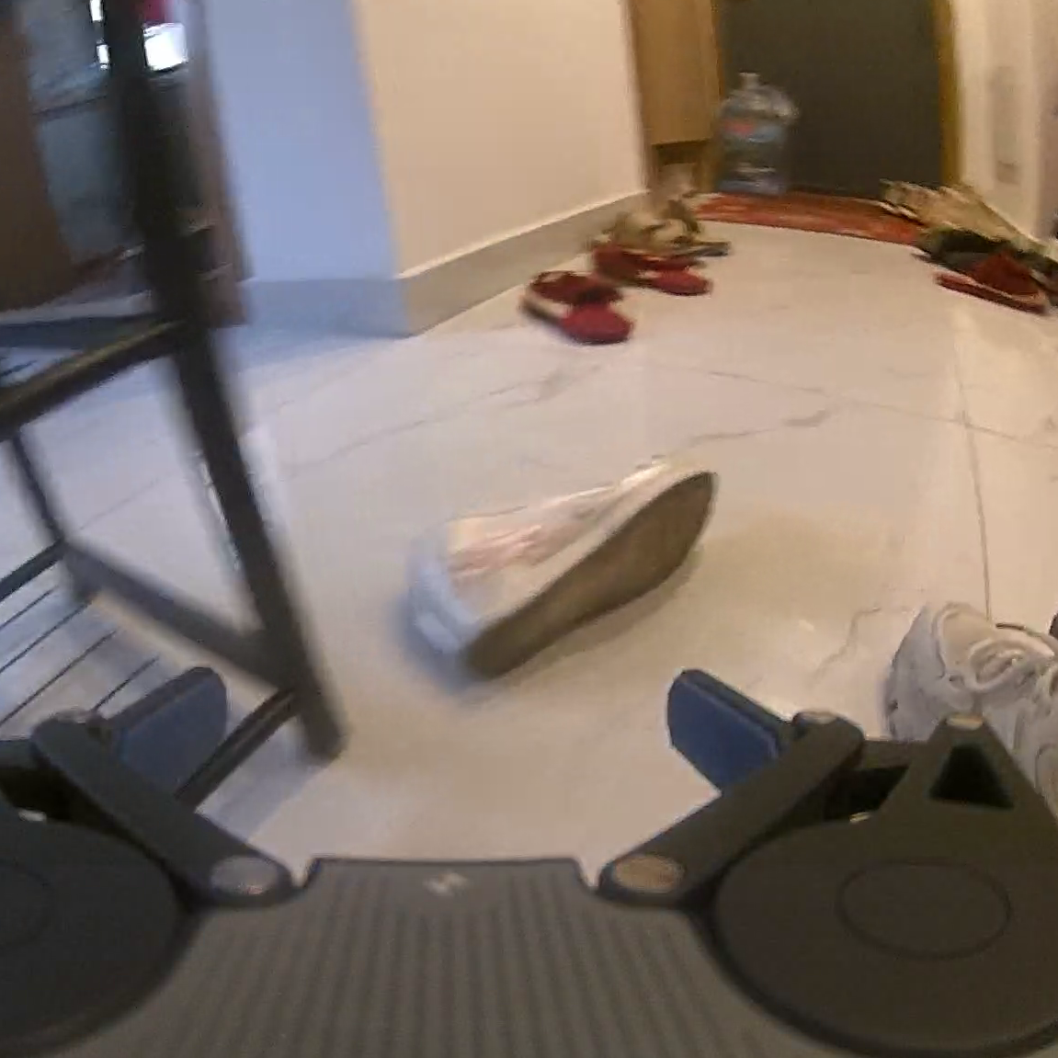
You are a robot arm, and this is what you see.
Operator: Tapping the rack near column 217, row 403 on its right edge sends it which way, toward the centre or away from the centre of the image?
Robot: away from the centre
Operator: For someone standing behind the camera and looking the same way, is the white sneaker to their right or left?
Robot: right
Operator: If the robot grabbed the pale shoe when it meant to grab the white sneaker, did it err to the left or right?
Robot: left
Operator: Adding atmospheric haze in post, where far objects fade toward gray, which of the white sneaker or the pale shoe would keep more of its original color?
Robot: the white sneaker
